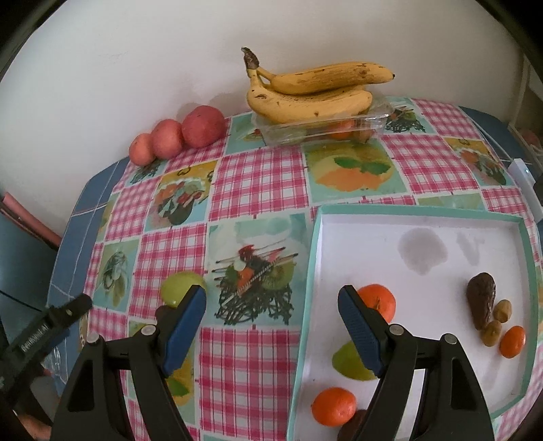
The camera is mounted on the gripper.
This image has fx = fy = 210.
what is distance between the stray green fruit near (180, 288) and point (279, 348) 11.1 centimeters.
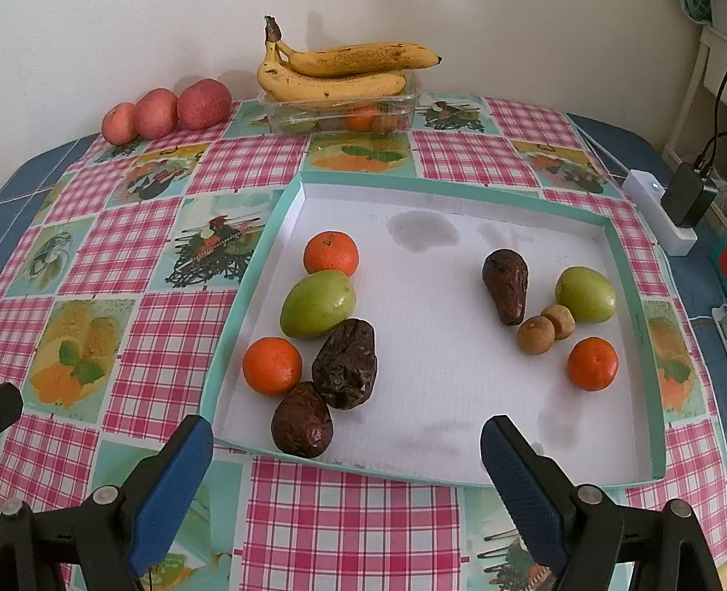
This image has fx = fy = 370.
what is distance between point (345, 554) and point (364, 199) 27.7 centimeters.
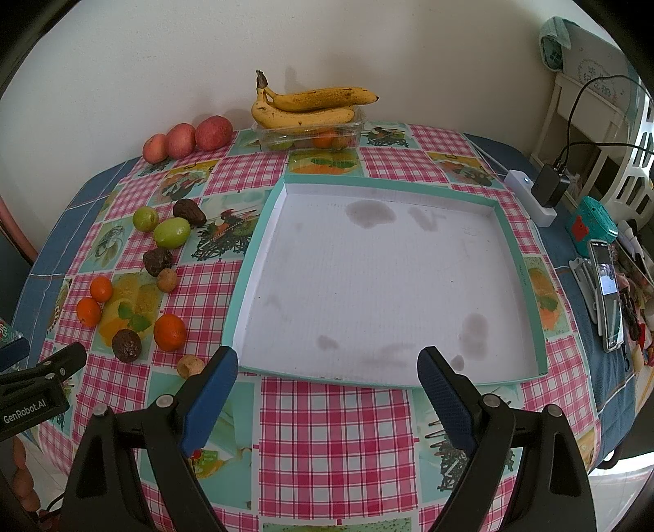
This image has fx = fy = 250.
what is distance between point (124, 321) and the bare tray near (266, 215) 21.7 centimeters.
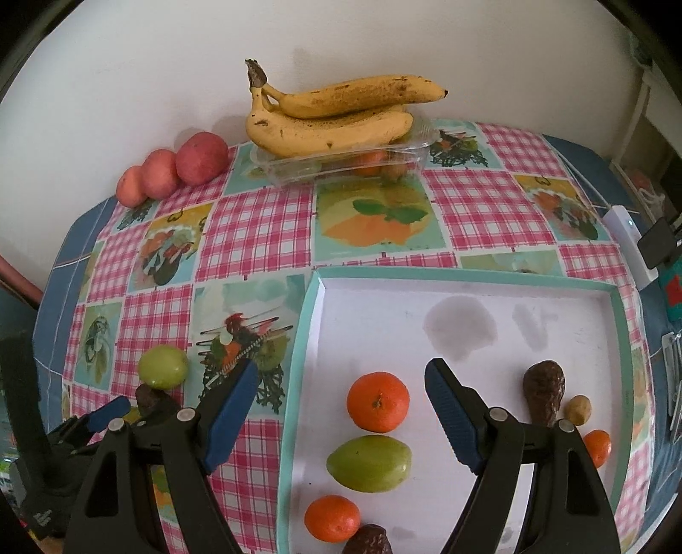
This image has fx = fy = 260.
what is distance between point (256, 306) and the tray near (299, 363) 7.5 centimeters.
